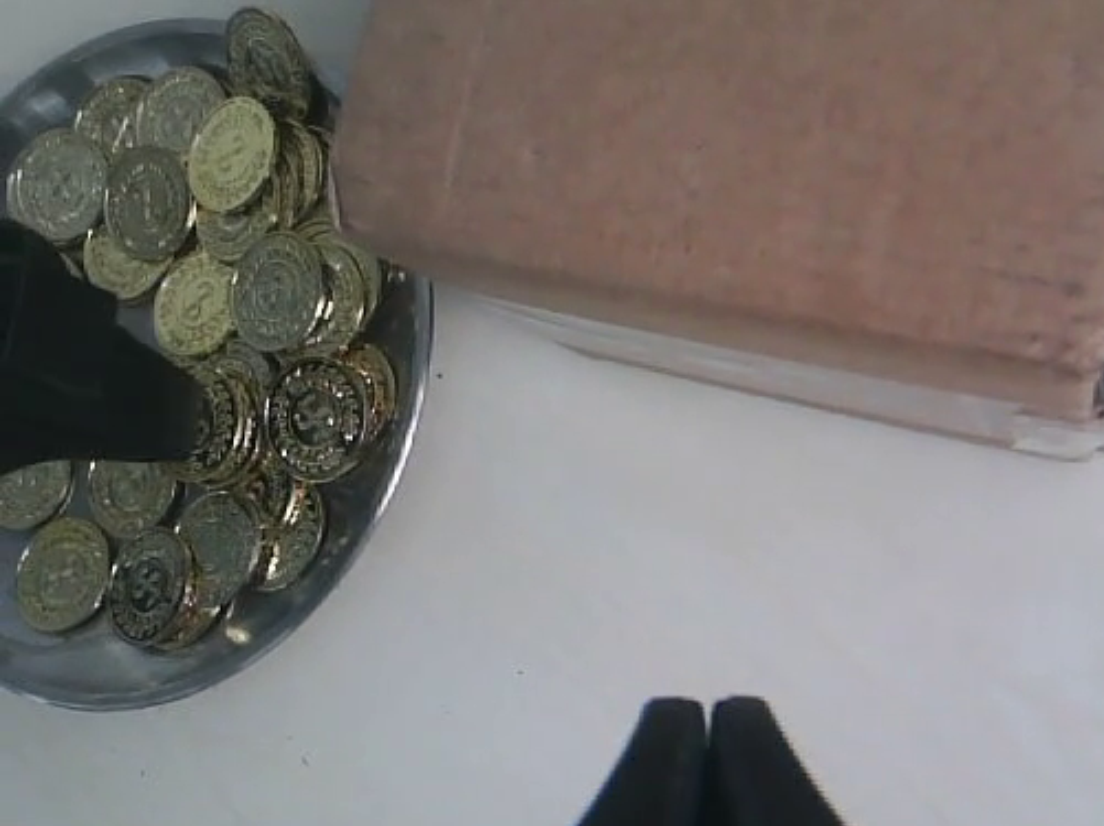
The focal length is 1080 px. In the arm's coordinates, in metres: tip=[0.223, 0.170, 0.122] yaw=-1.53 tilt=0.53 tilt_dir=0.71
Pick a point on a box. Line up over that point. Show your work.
Box: pixel (893, 205)
Where the gripper would land: (892, 650)
Gap right in the image ≈ 0.015 m
Gap up in the image ≈ 0.072 m
Image right, in the arm's axes = (cos(yaw), sin(yaw)) = (cos(-1.53), sin(-1.53)) = (0.041, -0.999)
Image up, in the arm's axes = (-sin(yaw), cos(yaw)) = (0.999, 0.041)
Move = gap right × image right + gap up × image up = 0.015 × (0.041, -0.999) + 0.072 × (0.999, 0.041) = (0.073, -0.012) m
Goal = tip + move = (0.223, 0.170) + (0.073, -0.012) = (0.296, 0.158) m
Length of the move = √(0.073² + (-0.012)²) = 0.074 m
Already lined up (within 0.02 m)? 0.074 ≥ 0.02, so no
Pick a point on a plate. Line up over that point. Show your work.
Plate: pixel (84, 668)
Where the gripper would land: (892, 650)
Gap right in the image ≈ -0.228 m
Gap up in the image ≈ -0.017 m
Image right, in the arm's axes = (cos(yaw), sin(yaw)) = (cos(-1.53), sin(-1.53)) = (0.041, -0.999)
Image up, in the arm's axes = (-sin(yaw), cos(yaw)) = (0.999, 0.041)
Move = gap right × image right + gap up × image up = -0.228 × (0.041, -0.999) + (-0.017) × (0.999, 0.041) = (-0.026, 0.227) m
Goal = tip + move = (0.223, 0.170) + (-0.026, 0.227) = (0.197, 0.397) m
Length of the move = √((-0.026)² + 0.227²) = 0.228 m
Already lined up (within 0.02 m)? 0.228 ≥ 0.02, so no
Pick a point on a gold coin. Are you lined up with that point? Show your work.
Gold coin: pixel (192, 320)
Where the gripper would land: (892, 650)
Gap right in the image ≈ -0.206 m
Gap up in the image ≈ 0.085 m
Image right, in the arm's axes = (cos(yaw), sin(yaw)) = (cos(-1.53), sin(-1.53)) = (0.041, -0.999)
Image up, in the arm's axes = (-sin(yaw), cos(yaw)) = (0.999, 0.041)
Move = gap right × image right + gap up × image up = -0.206 × (0.041, -0.999) + 0.085 × (0.999, 0.041) = (0.076, 0.209) m
Goal = tip + move = (0.223, 0.170) + (0.076, 0.209) = (0.299, 0.379) m
Length of the move = √(0.076² + 0.209²) = 0.222 m
Lined up (within 0.02 m)? 0.222 ≥ 0.02, so no
